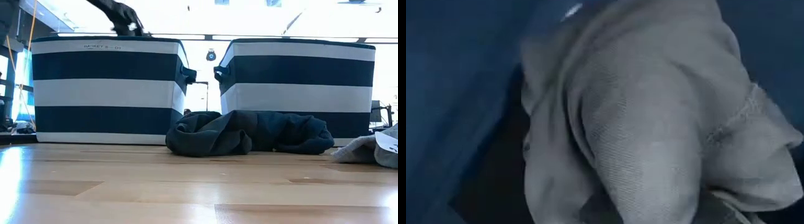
[request] Find the depth of point (x=666, y=167).
A) 16cm B) 8cm
[reply] B) 8cm
[request] How far off is point (x=472, y=154) from whoever took this picture?
A) 3cm B) 23cm C) 11cm D) 5cm
[reply] B) 23cm
[request] Report the depth value at point (x=483, y=19).
A) 30cm B) 17cm C) 53cm D) 94cm
[reply] B) 17cm
[request] Farther one, point (x=762, y=171) or point (x=696, y=169)?
A) point (x=762, y=171) B) point (x=696, y=169)
[reply] A) point (x=762, y=171)
[request] How far does the camera sit from point (x=740, y=193)?
A) 5cm B) 1cm C) 2cm D) 11cm
[reply] D) 11cm
